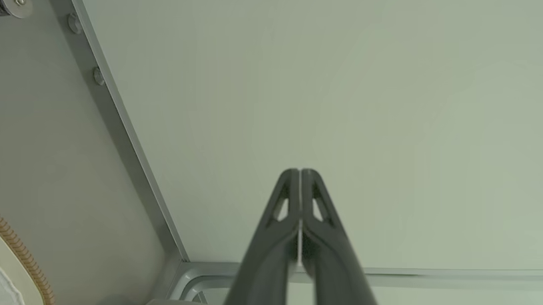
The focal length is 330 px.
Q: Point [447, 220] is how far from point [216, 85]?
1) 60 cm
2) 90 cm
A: 1
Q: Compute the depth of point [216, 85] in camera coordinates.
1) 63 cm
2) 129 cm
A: 1
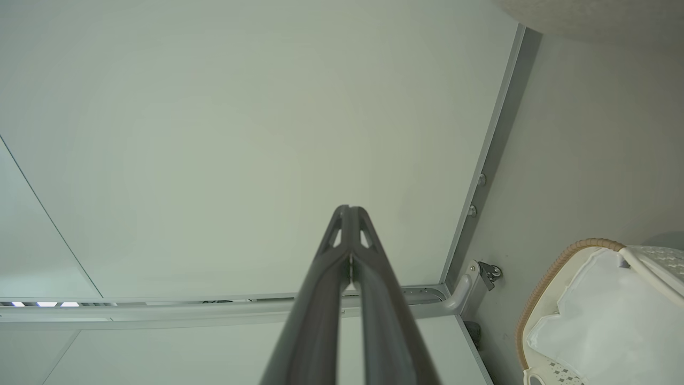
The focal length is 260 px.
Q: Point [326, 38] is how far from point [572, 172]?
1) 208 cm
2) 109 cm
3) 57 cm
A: 3
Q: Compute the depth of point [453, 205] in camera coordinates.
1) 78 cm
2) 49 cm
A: 1
